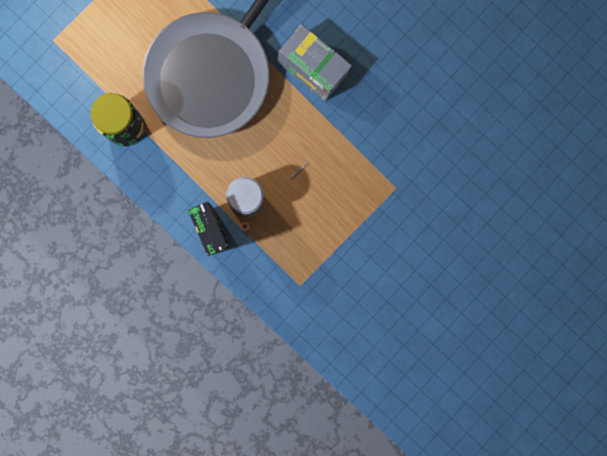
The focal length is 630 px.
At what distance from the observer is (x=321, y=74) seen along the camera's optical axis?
116.9 cm

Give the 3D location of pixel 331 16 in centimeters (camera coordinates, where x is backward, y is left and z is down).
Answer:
(-124.9, -5.4, -41.6)

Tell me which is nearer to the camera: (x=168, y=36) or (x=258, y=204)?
(x=258, y=204)

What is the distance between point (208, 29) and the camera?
1.21m

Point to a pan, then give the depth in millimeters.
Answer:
(208, 72), 1221 millimeters

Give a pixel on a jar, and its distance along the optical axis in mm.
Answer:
[118, 119], 1080 mm

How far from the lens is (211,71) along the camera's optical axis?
1222 millimetres

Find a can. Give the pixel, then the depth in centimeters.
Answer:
(245, 197), 110.2 centimeters

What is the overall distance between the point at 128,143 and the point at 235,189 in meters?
0.25

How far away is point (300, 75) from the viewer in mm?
1203

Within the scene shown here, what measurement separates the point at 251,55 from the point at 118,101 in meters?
0.29

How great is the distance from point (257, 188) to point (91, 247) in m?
0.90

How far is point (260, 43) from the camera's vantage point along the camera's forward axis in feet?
3.90

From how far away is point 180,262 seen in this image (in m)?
1.83

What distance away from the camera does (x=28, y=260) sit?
179.1 centimetres

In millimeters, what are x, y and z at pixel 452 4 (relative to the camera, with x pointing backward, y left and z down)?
(-1270, -295, -442)

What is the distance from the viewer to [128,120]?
1.08m

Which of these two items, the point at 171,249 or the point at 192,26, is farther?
the point at 171,249

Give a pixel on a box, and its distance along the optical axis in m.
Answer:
(209, 229), 1.040 m

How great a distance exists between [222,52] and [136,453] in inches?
47.33

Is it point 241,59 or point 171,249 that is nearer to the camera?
point 241,59
